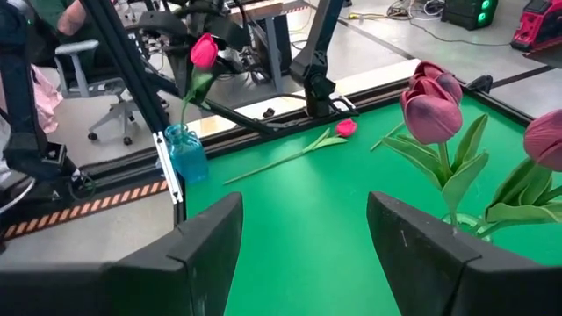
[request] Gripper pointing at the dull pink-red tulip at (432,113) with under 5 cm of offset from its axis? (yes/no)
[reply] no
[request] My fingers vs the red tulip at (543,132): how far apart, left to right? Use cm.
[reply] right by 12.4 cm
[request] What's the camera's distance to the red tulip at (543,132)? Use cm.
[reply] 14.4 cm
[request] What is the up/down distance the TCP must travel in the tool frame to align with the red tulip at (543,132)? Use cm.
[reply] up by 1.5 cm
